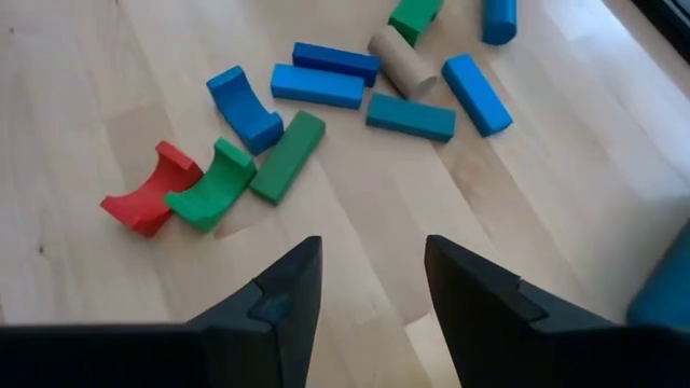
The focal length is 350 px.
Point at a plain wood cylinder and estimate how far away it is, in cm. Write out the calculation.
Position in the image: (401, 61)
Edges: (372, 36), (427, 90)
Size in the image = √((427 - 372)² + (90 - 36)²) = 77 px
Real size ≈ 6.7 cm
Distance = focal length × real size / size in the image = 350 × 6.7 / 77 = 30.5 cm
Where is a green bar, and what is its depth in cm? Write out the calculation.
Position in the image: (288, 156)
Edges: (262, 197), (314, 116)
Size in the image = √((314 - 262)² + (197 - 116)²) = 96 px
Real size ≈ 7.6 cm
Distance = focal length × real size / size in the image = 350 × 7.6 / 96 = 27.7 cm
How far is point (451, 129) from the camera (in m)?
0.289
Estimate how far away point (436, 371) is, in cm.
24.0
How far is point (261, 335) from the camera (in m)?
0.052
